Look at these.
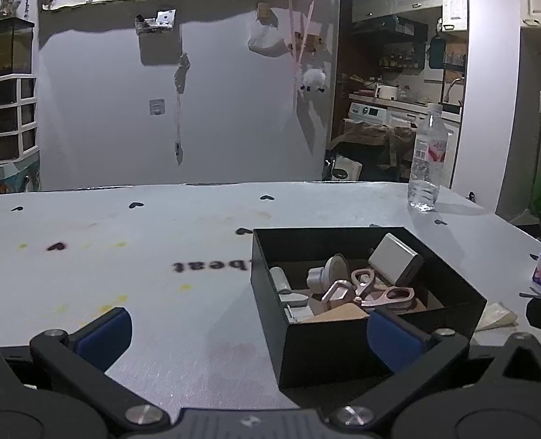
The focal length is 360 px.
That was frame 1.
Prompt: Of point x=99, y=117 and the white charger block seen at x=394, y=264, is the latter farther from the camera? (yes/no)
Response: no

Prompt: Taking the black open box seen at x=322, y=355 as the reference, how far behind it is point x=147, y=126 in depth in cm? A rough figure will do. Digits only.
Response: 97

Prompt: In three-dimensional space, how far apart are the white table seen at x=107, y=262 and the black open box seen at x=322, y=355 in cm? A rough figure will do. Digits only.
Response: 32

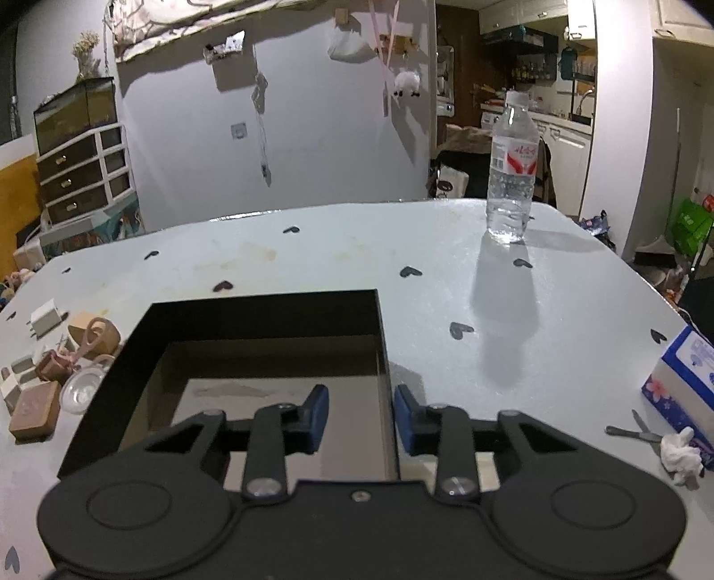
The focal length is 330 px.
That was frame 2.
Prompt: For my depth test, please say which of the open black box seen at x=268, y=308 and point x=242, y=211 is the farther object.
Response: point x=242, y=211

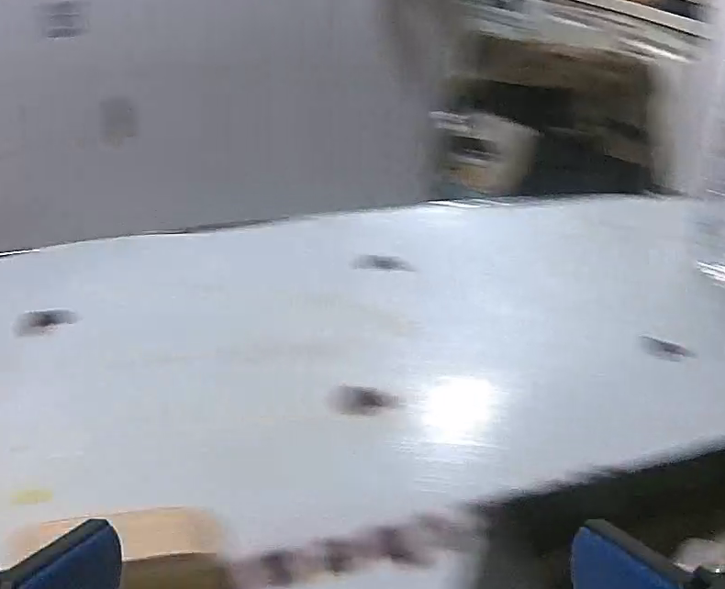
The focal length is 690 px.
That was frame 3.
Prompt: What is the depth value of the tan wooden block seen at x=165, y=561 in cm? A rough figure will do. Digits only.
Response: 23

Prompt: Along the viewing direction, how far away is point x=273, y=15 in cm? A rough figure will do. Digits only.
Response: 105

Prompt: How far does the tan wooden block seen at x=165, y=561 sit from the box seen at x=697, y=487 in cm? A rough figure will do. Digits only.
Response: 23

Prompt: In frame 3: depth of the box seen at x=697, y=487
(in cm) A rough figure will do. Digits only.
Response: 28

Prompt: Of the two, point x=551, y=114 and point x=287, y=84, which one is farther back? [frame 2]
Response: point x=551, y=114

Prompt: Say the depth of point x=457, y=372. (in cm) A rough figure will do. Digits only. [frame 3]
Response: 42

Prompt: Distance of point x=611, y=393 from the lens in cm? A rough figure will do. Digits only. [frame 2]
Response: 23

